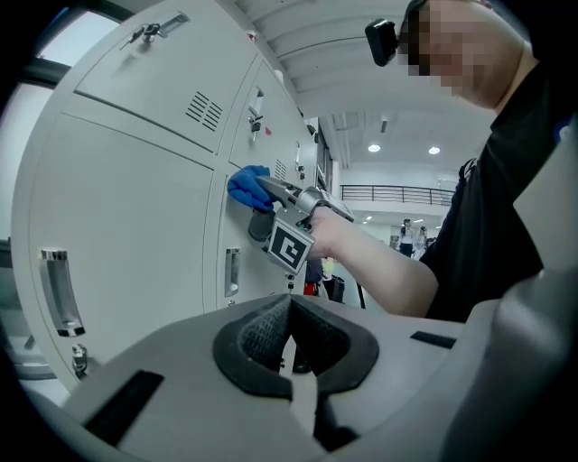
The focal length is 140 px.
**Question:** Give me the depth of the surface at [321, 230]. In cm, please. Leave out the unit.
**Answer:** 18.2

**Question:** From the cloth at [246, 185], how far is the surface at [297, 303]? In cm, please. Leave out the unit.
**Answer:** 19.5

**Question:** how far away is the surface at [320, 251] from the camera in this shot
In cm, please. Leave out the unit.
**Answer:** 18.7

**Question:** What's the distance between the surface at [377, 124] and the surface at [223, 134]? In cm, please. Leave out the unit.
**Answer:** 559.1

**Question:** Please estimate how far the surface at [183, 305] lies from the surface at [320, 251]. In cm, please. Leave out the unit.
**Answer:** 24.3

